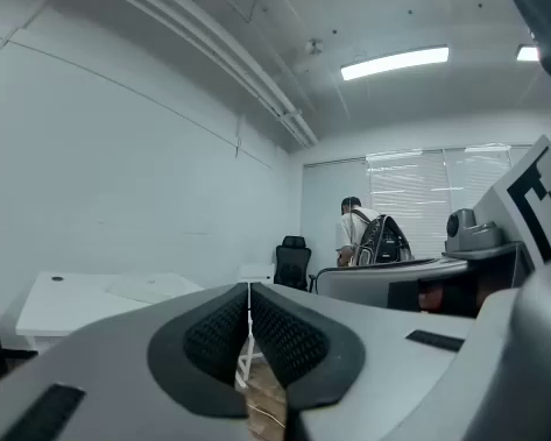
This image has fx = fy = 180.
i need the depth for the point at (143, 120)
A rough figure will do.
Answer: Around 103 cm.
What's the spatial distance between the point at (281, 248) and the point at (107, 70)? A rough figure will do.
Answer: They're about 289 cm apart.
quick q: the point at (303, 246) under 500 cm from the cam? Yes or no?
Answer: Yes.
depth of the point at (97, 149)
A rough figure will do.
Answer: Somewhere near 78 cm.
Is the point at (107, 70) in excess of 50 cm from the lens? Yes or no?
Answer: Yes.
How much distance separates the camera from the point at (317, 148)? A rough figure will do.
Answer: 293 cm or so.
